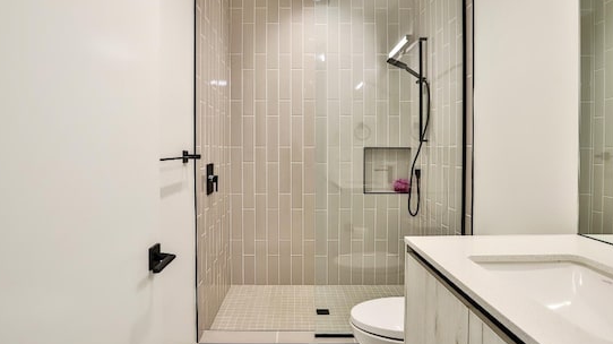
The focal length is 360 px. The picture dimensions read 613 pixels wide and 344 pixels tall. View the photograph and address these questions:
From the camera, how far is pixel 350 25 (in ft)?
6.79

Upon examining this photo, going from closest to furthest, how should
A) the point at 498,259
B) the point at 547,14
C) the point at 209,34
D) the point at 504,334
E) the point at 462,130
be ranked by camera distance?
the point at 504,334 → the point at 498,259 → the point at 547,14 → the point at 462,130 → the point at 209,34

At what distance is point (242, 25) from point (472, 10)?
5.82ft

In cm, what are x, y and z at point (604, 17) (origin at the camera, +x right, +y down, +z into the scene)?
(105, -55, 132)

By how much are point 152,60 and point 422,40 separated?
159cm

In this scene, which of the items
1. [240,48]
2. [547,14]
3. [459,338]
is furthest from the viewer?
[240,48]

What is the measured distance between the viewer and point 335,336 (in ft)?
6.90

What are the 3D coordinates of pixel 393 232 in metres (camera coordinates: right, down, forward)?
(0.49, 0.35, 2.11)

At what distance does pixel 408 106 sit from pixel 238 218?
1.66 m

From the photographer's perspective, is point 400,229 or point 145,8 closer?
point 145,8

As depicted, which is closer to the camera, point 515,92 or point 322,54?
point 515,92

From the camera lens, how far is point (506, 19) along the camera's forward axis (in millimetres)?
1639

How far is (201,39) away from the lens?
2.07m

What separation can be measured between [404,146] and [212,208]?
4.24ft

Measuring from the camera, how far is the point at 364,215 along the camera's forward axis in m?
2.11

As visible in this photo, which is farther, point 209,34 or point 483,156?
point 209,34

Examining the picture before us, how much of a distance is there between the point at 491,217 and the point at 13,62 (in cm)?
185

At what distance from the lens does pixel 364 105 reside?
2054mm

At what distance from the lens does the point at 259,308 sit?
2.59 m

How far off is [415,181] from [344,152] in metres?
0.43

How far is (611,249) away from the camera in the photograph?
4.16ft

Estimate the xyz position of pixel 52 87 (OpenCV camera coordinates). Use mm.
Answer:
(-400, -133, 551)

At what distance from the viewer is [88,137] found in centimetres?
64
